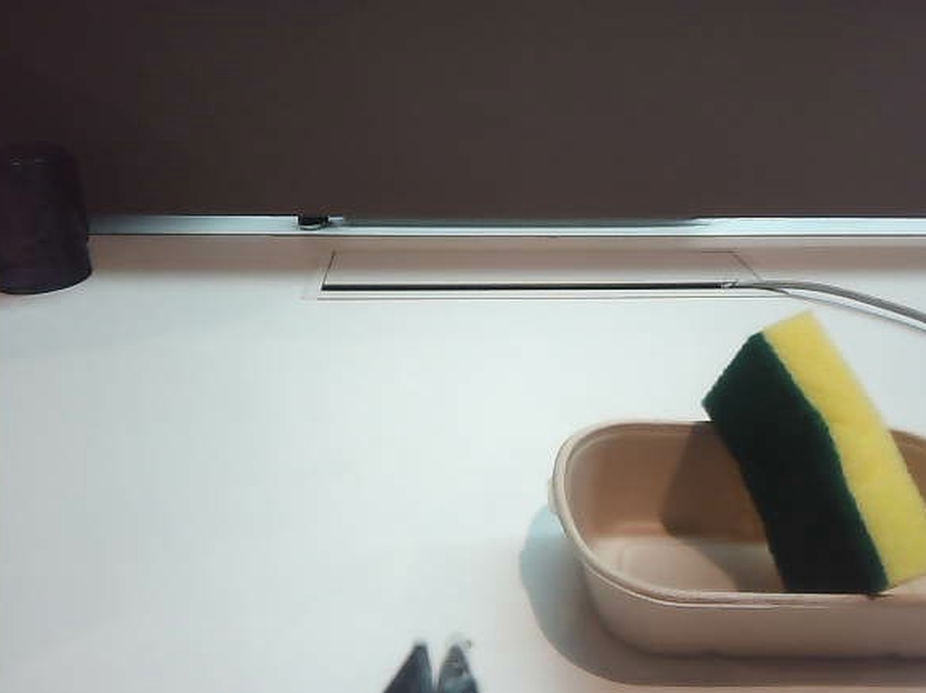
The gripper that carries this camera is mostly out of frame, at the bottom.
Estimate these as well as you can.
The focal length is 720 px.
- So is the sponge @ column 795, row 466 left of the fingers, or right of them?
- Right
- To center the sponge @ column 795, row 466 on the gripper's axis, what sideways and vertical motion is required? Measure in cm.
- Right by 11.7 cm, down by 8.3 cm
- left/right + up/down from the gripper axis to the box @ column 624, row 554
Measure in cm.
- Right by 5.9 cm, down by 14.8 cm
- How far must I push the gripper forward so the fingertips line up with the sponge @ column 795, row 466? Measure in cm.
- 16.6 cm
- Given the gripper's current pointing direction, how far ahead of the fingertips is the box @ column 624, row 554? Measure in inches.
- 7.4 in
